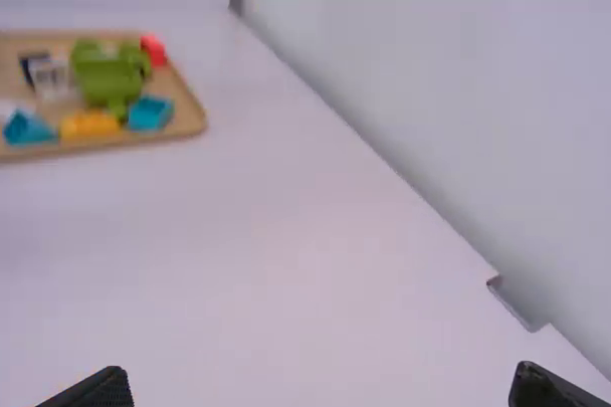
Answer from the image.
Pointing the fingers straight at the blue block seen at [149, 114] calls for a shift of 19.2 cm left and 0.9 cm up.
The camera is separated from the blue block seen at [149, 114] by 44.4 cm.
